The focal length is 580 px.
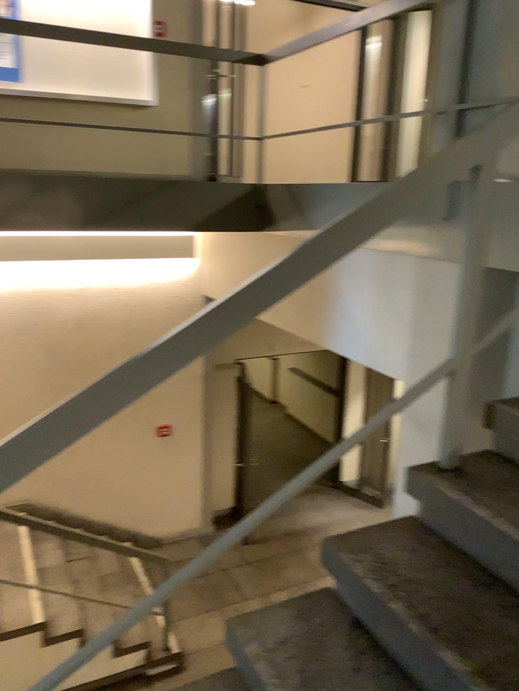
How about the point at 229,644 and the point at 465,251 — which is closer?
the point at 229,644

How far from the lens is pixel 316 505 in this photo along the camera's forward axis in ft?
5.53

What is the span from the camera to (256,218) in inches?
167

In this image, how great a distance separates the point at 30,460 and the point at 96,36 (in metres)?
3.37

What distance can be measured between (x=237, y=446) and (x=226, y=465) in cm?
6

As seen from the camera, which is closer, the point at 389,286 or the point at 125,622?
the point at 125,622

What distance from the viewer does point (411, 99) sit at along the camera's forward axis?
108 inches

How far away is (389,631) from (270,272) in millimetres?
889

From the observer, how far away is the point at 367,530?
166cm

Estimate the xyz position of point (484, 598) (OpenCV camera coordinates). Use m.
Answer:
(0.54, 0.60, 1.38)

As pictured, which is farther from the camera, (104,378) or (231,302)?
(231,302)

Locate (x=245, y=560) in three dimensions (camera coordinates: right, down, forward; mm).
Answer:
(-41, 633, 1708)

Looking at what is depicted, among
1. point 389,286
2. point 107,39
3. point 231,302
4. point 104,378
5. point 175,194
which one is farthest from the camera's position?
point 175,194

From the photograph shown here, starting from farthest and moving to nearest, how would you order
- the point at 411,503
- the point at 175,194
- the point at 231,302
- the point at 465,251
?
the point at 175,194 → the point at 465,251 → the point at 411,503 → the point at 231,302

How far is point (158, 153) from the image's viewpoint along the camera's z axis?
159 inches

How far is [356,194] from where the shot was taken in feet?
10.5

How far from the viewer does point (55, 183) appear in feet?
12.4

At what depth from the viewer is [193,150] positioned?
13.7 feet

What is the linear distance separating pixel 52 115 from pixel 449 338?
278 centimetres

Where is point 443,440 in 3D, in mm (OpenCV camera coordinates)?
(886, 459, 2781)

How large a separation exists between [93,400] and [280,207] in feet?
10.1

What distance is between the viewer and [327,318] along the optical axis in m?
4.28

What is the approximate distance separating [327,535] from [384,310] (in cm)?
205
